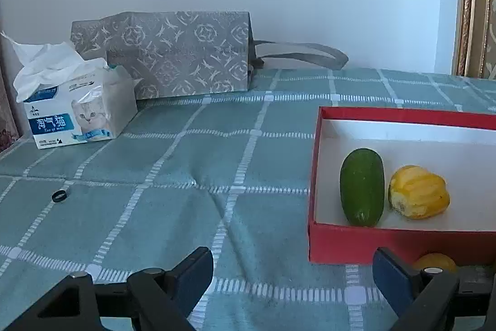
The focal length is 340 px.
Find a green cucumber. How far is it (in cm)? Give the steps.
Position in the image: (361, 186)
Edges: (339, 187), (384, 187)
Apparent size = 384 − 339 = 45 px
Actual size ≈ 3.2 cm
Depth = focal length × actual size / apparent size = 340 × 3.2 / 45 = 24.2 cm
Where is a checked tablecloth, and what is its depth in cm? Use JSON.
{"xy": [207, 165], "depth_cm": 31.2}
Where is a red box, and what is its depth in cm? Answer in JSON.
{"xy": [455, 240], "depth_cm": 18.4}
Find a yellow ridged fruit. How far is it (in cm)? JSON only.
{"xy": [418, 192], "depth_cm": 23.5}
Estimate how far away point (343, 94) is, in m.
0.473
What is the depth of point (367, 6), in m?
0.678
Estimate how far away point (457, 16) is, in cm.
59.2
